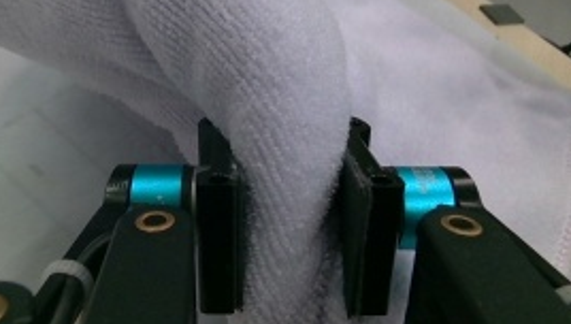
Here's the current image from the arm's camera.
Work out how far the terry cloth at (252,65) is from the camera's viewpoint. Answer in mm. Digits only.
77
Work out how far the surface at (229,96) is from the camera's viewpoint. Answer in mm. Digits only.
79
Work out how far the surface at (299,248) is from the camera's viewpoint. Answer in mm. Digits only.
83
Work out how far the surface at (339,273) is from the camera's viewpoint. Answer in mm. Digits only.
87
Work out how far the surface at (9,75) is from the camera's viewpoint. Answer in mm. Digits only.
131
Work out how far the surface at (288,135) is from the camera's viewpoint. Answer in mm. Digits only.
80
For this image, is the surface at (288,67) less than 50 mm away from the camera? Write 1 for yes and 0 for no.
0
The surface at (314,220) is how far from the camera? Answer in mm. Digits only.
84
